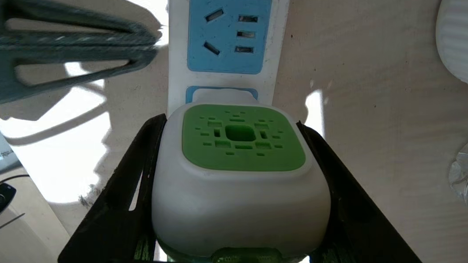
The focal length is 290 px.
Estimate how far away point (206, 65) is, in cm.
15.5
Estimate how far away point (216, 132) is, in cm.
9.2
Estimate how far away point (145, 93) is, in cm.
17.1
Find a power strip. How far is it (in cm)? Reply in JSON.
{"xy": [227, 12], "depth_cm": 14.2}
